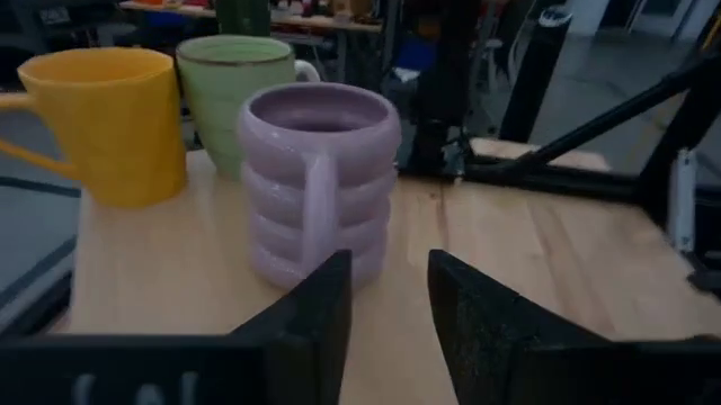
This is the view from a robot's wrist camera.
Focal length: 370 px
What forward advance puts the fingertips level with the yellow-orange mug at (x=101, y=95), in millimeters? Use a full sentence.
The forward distance from the fingertips along the approach axis to the yellow-orange mug at (x=101, y=95) is 134 millimeters.
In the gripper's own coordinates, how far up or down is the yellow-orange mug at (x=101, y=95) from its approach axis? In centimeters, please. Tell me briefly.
Go 4.4 centimeters up.
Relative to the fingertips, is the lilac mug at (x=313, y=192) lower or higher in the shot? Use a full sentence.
In the shot, the lilac mug at (x=313, y=192) appears higher than the fingertips.
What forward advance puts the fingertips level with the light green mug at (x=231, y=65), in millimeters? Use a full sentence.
The forward distance from the fingertips along the approach axis to the light green mug at (x=231, y=65) is 172 millimeters.
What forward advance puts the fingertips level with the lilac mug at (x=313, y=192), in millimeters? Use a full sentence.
The forward distance from the fingertips along the approach axis to the lilac mug at (x=313, y=192) is 44 millimeters.
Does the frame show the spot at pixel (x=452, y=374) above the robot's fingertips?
No.
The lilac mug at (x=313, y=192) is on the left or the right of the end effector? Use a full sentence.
To bring the tool in line with the lilac mug at (x=313, y=192), nudge it left.
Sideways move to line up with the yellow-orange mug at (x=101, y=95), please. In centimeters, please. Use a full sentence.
The left/right gap between the gripper fingers and the yellow-orange mug at (x=101, y=95) measures 17.0 centimeters to the left.
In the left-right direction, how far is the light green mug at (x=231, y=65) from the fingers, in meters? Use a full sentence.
The off-center distance of the light green mug at (x=231, y=65) from the gripper centerline is 0.101 meters to the left.
